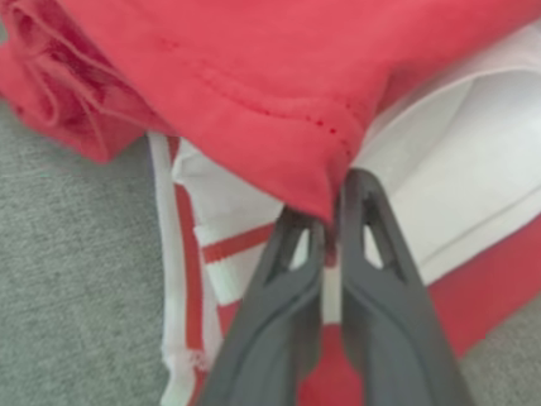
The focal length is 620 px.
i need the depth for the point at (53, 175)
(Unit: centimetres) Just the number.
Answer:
15.2
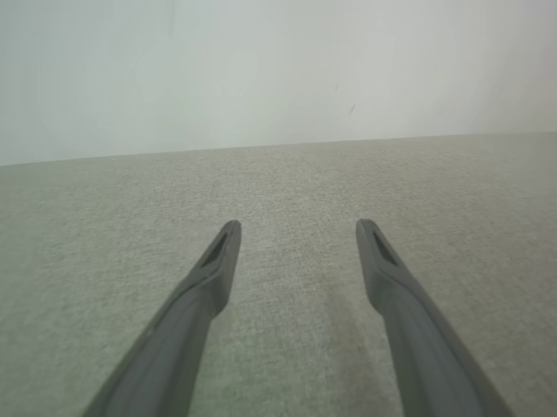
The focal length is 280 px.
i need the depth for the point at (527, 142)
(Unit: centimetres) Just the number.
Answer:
33.3
